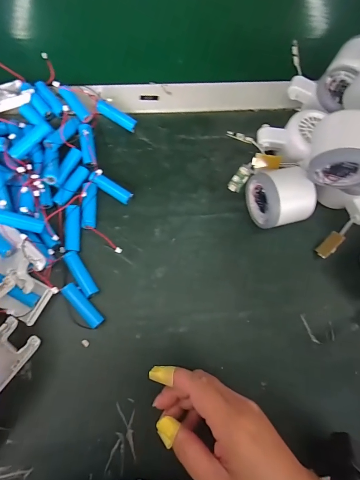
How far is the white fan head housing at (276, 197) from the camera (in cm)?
33.0
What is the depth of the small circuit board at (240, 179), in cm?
35.7
